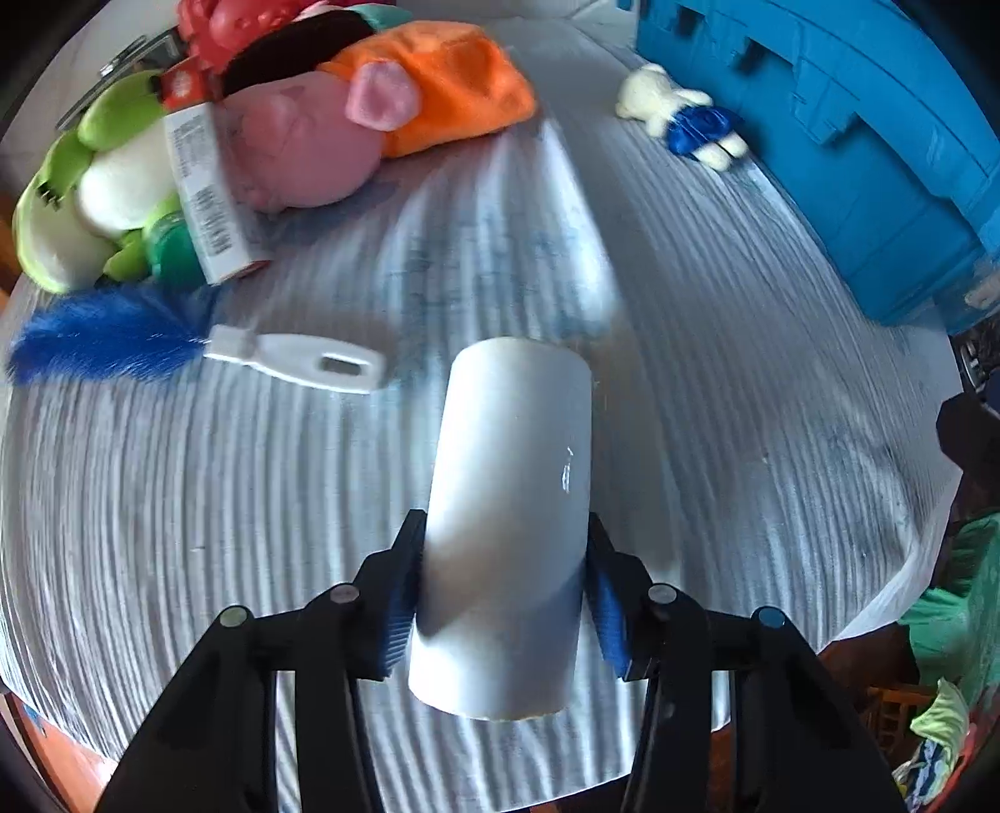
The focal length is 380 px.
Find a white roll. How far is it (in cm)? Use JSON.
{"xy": [510, 520], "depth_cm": 8.7}
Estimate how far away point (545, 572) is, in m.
0.082
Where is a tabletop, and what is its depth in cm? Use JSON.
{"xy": [188, 531], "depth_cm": 12.3}
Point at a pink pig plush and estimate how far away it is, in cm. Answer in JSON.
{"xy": [306, 147], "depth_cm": 13.6}
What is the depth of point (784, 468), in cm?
14.3
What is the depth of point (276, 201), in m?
0.160
